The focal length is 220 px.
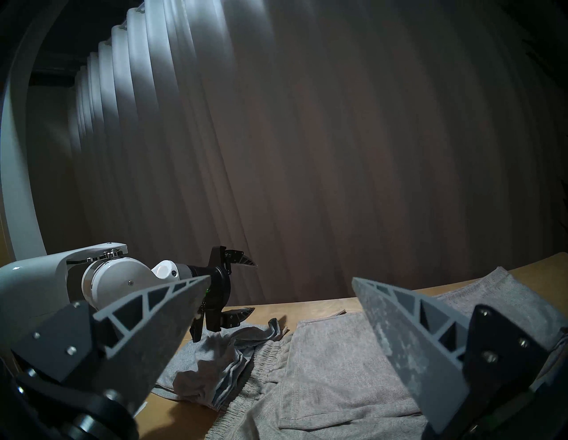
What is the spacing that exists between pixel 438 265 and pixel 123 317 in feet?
3.535

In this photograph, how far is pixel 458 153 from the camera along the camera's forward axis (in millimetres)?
735

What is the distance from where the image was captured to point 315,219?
1.020 m

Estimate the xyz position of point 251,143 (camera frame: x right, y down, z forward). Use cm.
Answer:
(-14.6, -37.6, 106.5)

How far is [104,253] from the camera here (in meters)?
0.226

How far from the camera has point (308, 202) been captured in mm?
1019

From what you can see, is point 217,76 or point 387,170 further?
point 217,76

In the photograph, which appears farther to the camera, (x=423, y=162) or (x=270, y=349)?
(x=423, y=162)

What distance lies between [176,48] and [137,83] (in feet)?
1.361

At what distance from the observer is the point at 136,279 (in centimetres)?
22.9

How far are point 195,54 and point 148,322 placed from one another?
58.17 inches

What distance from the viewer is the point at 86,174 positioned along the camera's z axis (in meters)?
1.686

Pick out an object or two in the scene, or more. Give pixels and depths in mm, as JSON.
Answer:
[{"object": "grey pants", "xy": [208, 363], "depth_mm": 327}, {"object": "beige pants", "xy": [332, 368], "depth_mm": 299}]

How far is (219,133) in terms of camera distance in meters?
1.123

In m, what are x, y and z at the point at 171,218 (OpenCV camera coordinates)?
(-0.704, 0.000, 1.355)

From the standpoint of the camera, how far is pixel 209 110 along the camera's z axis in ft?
3.699

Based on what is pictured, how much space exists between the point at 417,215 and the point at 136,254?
6.098 ft

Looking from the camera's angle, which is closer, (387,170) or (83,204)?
(387,170)
